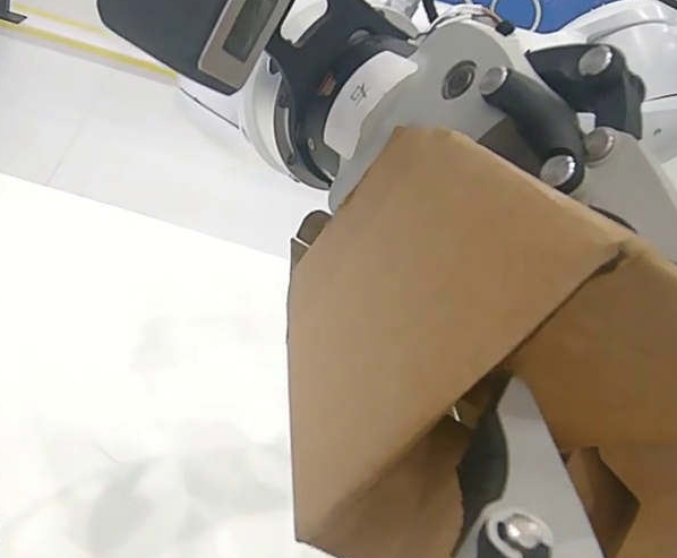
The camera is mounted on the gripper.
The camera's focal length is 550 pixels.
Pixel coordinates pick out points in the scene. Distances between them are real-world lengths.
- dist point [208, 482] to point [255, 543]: 57 millimeters
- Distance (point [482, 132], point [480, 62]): 23 millimeters
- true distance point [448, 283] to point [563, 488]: 42 millimeters
